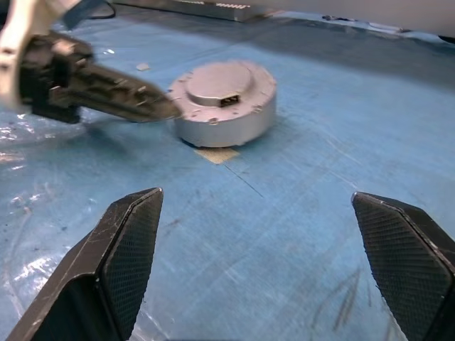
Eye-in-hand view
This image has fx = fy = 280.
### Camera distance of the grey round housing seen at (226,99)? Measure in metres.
about 0.213 m

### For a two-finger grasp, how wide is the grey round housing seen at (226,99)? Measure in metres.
about 0.075 m

